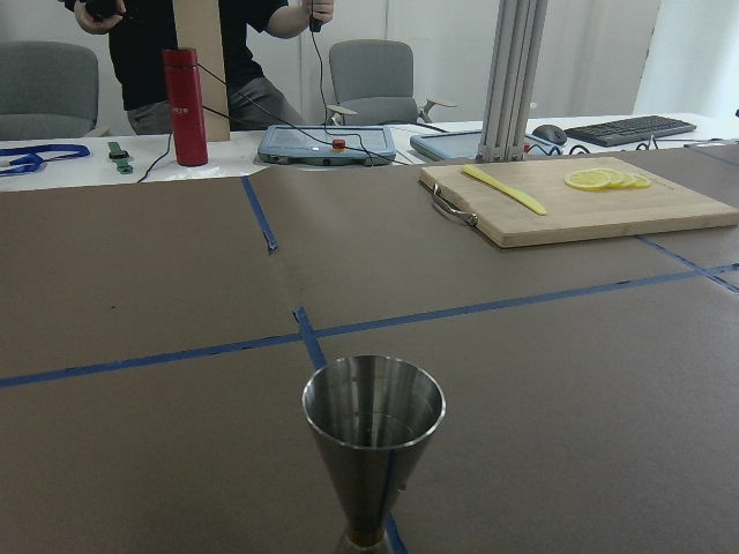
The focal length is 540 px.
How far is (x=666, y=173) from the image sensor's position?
832mm

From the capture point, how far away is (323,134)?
1.264 m

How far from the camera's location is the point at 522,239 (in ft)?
1.853

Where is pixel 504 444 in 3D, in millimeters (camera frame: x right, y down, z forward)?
(80, 99, 322)

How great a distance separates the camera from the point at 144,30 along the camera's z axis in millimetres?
1461

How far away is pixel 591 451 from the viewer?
0.319 meters

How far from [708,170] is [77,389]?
928 millimetres

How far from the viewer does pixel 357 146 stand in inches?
46.40

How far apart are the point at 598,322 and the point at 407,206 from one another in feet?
0.960

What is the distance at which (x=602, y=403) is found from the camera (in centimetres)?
35.8

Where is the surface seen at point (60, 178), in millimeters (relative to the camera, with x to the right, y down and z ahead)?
(-590, -194, 1020)

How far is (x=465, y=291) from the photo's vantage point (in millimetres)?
485

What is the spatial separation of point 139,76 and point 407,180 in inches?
44.45

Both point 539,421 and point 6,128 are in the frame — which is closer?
point 539,421

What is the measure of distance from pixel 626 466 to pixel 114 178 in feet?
3.292

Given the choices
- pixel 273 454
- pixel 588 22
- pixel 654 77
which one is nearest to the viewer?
pixel 273 454

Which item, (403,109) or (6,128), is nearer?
(6,128)

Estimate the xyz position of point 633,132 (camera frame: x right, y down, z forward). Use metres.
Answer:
(0.712, -0.400, 1.450)

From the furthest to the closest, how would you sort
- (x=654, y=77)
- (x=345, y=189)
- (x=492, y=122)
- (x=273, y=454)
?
(x=654, y=77)
(x=492, y=122)
(x=345, y=189)
(x=273, y=454)

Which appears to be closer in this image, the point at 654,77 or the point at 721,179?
the point at 721,179

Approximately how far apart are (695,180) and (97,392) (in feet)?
2.759

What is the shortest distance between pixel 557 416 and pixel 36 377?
34.6 centimetres

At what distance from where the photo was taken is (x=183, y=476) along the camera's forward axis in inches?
11.53
